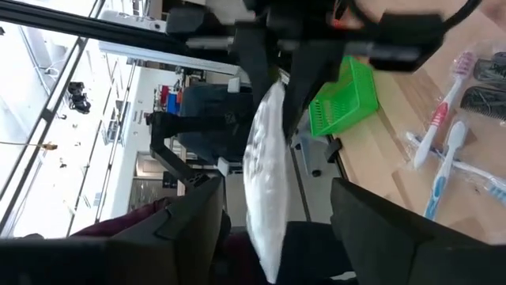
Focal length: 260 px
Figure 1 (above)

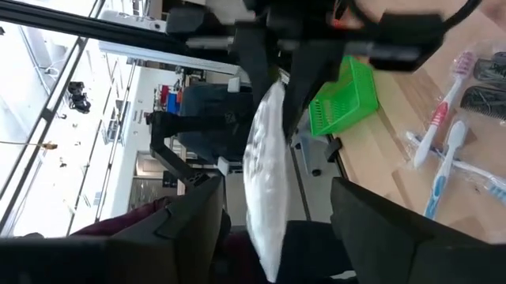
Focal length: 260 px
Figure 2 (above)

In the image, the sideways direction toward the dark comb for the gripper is right.
